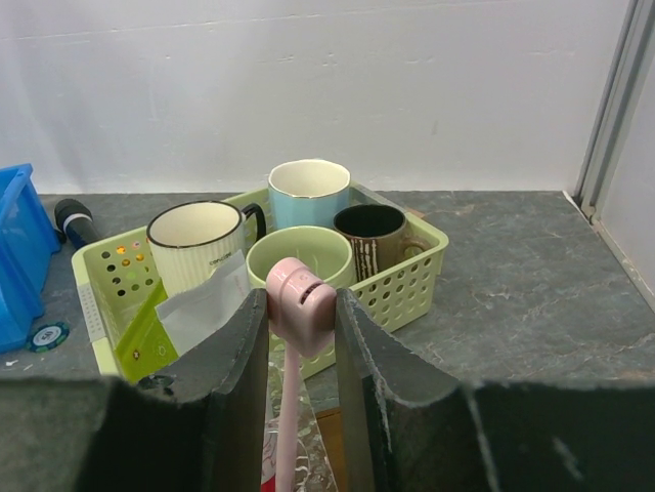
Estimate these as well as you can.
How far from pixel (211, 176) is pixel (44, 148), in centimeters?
29.2 centimetres

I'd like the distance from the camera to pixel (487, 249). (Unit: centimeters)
51.6 centimetres

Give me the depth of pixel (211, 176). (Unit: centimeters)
70.4 centimetres

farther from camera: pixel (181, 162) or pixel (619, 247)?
pixel (181, 162)

